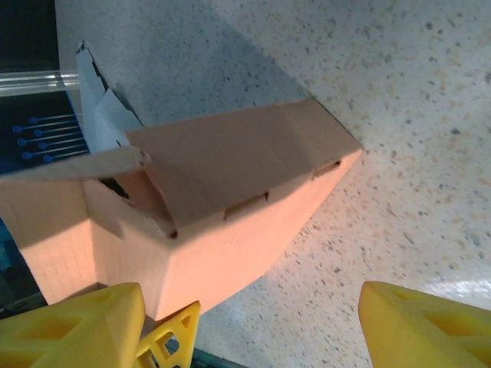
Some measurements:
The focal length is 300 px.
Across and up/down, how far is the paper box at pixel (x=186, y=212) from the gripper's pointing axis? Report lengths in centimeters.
It's 2.0 cm left and 2.3 cm up in the gripper's frame.

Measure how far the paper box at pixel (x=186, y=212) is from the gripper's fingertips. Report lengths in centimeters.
3.3 cm in a straight line.

